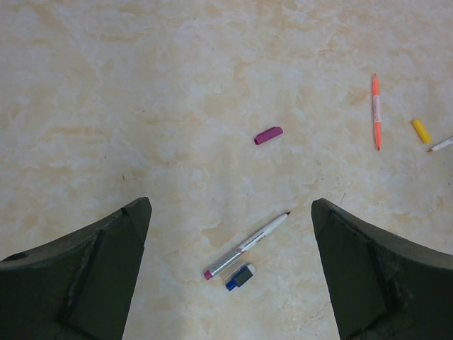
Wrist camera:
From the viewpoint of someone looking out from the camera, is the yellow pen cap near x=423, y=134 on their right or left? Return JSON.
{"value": "right"}
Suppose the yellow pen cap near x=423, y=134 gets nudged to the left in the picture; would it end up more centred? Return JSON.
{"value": "yes"}
